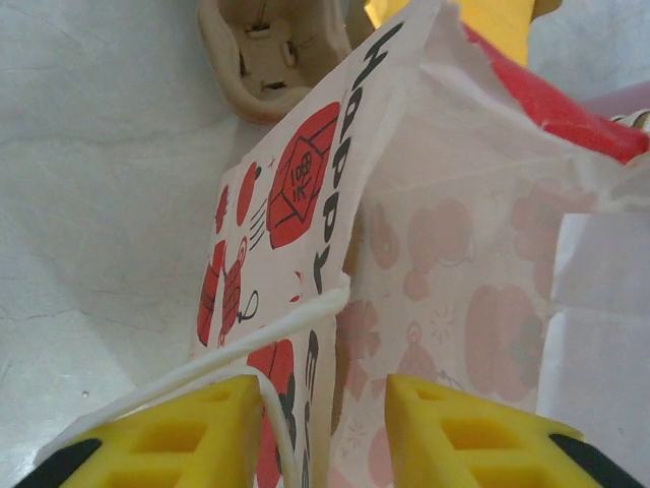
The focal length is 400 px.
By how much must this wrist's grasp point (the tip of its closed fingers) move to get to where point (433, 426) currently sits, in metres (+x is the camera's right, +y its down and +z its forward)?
(0.018, -0.005, -0.027)

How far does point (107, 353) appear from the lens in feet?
0.929

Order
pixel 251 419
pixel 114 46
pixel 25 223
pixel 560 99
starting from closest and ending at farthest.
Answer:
1. pixel 251 419
2. pixel 560 99
3. pixel 25 223
4. pixel 114 46

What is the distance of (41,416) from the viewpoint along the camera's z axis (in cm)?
26.6

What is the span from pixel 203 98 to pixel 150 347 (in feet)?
0.640

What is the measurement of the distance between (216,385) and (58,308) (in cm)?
24.5

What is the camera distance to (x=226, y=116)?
1.047ft

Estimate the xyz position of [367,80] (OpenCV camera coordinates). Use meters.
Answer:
(0.015, -0.050, 0.121)

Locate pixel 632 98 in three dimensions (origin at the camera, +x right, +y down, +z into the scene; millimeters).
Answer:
(362, -170, 456)

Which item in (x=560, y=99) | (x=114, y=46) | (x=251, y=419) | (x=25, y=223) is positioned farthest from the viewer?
(x=114, y=46)

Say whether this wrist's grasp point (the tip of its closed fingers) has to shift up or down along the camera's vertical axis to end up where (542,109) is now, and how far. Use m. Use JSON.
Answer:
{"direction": "up", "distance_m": 0.076}

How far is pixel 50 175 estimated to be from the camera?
0.878ft

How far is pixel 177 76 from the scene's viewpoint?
303 mm

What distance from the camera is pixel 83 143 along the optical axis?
276mm

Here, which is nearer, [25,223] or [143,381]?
[25,223]

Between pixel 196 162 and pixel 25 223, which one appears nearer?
pixel 25 223

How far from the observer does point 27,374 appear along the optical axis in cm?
26.3

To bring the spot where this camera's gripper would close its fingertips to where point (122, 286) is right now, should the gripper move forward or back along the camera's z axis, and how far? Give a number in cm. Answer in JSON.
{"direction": "forward", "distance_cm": 19.5}

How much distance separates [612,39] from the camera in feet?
1.824

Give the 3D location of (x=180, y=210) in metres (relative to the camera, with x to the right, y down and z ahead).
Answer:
(-0.106, -0.026, 0.305)

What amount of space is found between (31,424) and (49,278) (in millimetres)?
98

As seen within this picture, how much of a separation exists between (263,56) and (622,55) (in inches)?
21.84

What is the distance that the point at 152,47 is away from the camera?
0.295 m

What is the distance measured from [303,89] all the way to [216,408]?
0.841ft

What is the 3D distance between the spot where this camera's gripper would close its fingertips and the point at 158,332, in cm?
24.1

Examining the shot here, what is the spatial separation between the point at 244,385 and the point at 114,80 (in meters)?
0.282
